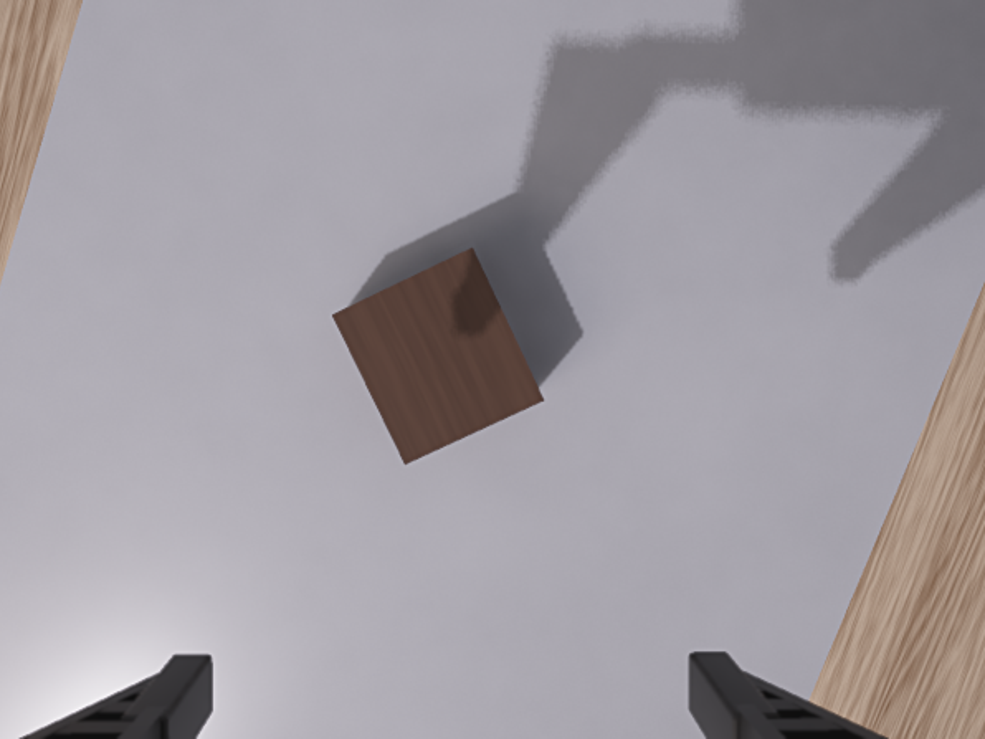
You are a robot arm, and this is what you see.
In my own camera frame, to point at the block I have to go up.
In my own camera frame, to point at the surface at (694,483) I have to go up.
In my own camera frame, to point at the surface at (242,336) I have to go up.
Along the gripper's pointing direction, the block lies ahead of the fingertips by 0.078 m.
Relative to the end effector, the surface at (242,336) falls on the left.
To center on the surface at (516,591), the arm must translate right.
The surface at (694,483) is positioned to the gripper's right.
